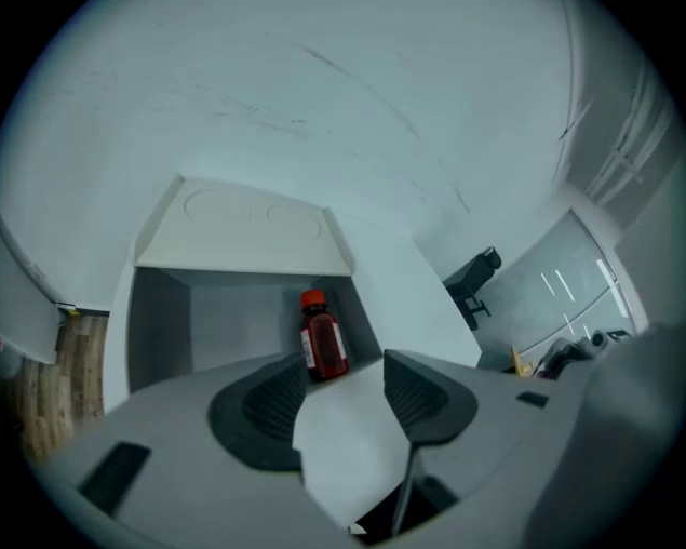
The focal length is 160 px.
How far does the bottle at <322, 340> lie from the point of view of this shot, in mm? The camera is 157 millimeters from the bottle at <322, 340>.
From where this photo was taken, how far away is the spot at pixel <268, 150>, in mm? 248 millimeters or so.
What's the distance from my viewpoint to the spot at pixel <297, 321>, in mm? That's 193 millimeters.
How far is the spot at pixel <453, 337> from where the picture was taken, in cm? It's 38.8 centimeters away.
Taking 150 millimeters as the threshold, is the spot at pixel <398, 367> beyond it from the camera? no
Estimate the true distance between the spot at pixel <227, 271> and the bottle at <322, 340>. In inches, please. 4.3 inches
